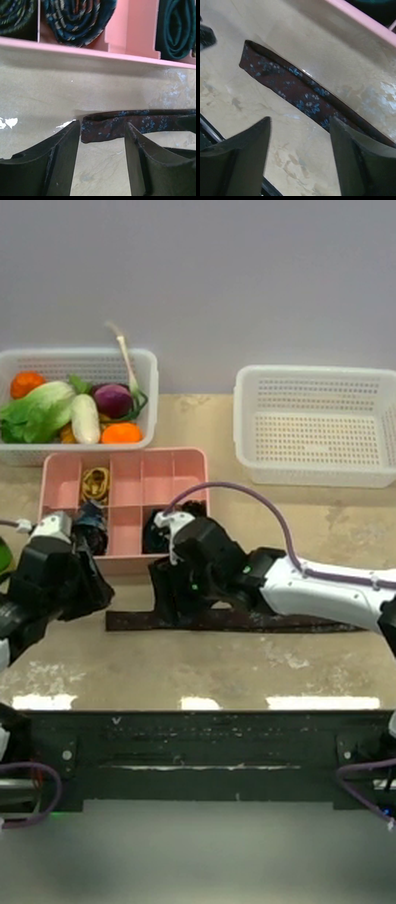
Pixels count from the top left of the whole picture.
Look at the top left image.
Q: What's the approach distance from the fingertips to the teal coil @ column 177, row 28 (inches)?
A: The teal coil @ column 177, row 28 lies ahead of the gripper tips, along the gripper axis, by 4.4 in.
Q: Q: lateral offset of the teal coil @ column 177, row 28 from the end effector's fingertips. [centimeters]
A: The left-right offset of the teal coil @ column 177, row 28 with respect to the end effector is 9.1 cm right.
